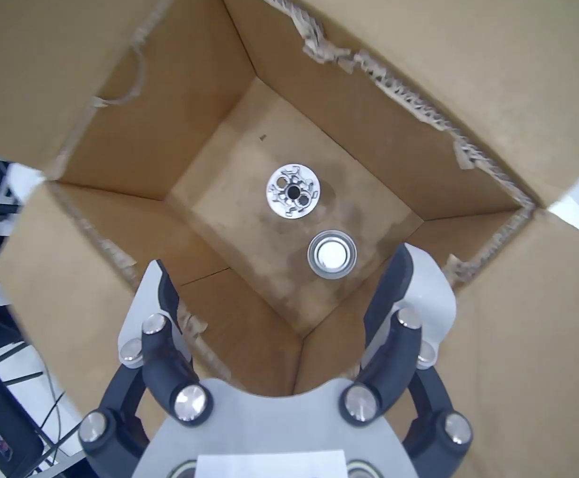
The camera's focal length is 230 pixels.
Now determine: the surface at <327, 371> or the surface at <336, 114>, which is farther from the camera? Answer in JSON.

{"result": "surface at <336, 114>"}

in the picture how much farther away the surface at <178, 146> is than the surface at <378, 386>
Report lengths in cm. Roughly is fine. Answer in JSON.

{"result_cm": 23}

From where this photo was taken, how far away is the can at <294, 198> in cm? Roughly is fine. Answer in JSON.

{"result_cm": 25}

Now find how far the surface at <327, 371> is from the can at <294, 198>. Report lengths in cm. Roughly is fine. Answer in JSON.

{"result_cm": 17}

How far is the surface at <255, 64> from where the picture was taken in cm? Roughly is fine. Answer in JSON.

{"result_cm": 28}

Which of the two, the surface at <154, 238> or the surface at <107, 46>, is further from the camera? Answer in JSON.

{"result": "surface at <154, 238>"}

